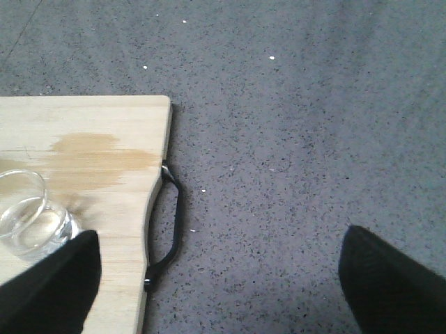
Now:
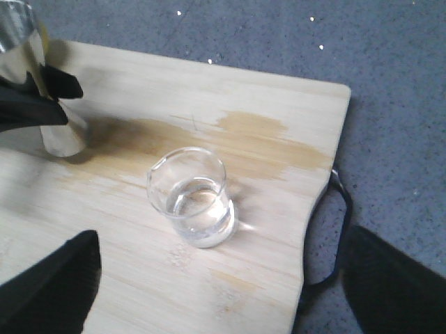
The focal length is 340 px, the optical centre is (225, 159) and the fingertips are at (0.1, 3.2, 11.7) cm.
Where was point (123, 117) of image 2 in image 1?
out of view
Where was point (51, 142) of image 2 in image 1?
out of view
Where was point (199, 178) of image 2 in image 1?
[28, 200]
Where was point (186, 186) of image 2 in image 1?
[21, 212]
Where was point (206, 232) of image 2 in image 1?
[48, 246]
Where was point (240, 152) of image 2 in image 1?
[77, 169]
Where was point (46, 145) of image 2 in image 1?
out of view
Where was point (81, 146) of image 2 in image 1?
out of view
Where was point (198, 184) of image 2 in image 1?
[34, 207]
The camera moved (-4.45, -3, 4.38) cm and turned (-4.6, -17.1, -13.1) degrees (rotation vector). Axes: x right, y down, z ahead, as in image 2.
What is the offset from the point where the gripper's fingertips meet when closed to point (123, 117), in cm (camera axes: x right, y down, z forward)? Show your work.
Same point in image 1: out of view, so can't triangulate
Estimated depth ~ 32.5 cm
Right of the camera = (x - centre x) * depth / focal length = (123 - 225) * 32.5 / 340 = -9.8 cm
Down from the camera = (y - centre y) * depth / focal length = (117 - 159) * 32.5 / 340 = -4.0 cm
Offset = (right, down, depth) - fingertips = (-9.8, -4.0, 32.5) - (0.1, 3.2, 11.7) = (-9.9, -7.2, 20.8) cm
Between the fingers? no
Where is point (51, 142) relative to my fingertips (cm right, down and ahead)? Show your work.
Same point in image 1: out of view, so can't triangulate
Estimated depth ~ 27.8 cm
Right of the camera = (x - centre x) * depth / focal length = (51 - 225) * 27.8 / 340 = -14.2 cm
Down from the camera = (y - centre y) * depth / focal length = (142 - 159) * 27.8 / 340 = -1.4 cm
Offset = (right, down, depth) - fingertips = (-14.2, -1.4, 27.8) - (0.1, 3.2, 11.7) = (-14.3, -4.6, 16.1) cm
Between the fingers? no
